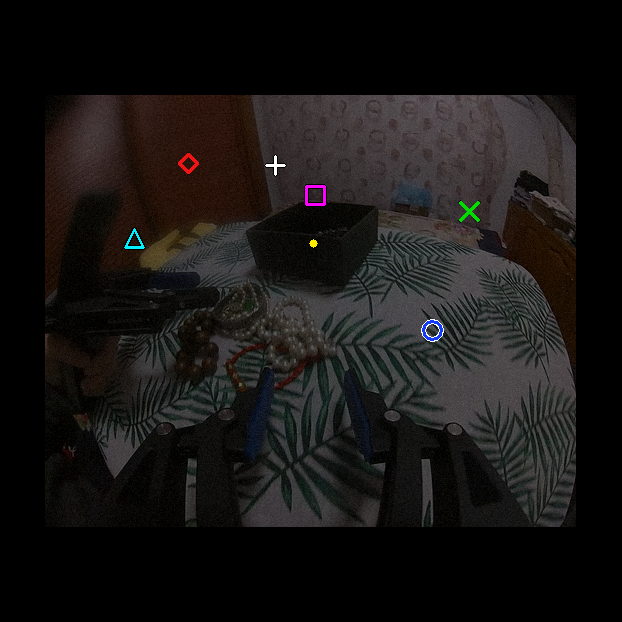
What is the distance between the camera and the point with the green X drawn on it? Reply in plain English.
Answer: The image puts the point with the green X drawn on it at a depth of 140.9 centimeters.
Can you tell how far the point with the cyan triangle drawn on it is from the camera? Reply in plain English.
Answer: The z-distance from the camera to the point with the cyan triangle drawn on it is 65.3 centimeters.
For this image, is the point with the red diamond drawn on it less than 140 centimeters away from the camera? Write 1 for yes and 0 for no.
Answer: 1
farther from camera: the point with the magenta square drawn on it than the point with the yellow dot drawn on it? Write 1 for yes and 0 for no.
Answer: 1
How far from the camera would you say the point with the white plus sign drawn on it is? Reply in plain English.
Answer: The range from the camera to the point with the white plus sign drawn on it is 191.2 centimeters.
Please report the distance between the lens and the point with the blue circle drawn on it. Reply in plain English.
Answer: Judging by eye, the point with the blue circle drawn on it is 16.7 centimeters from the camera.
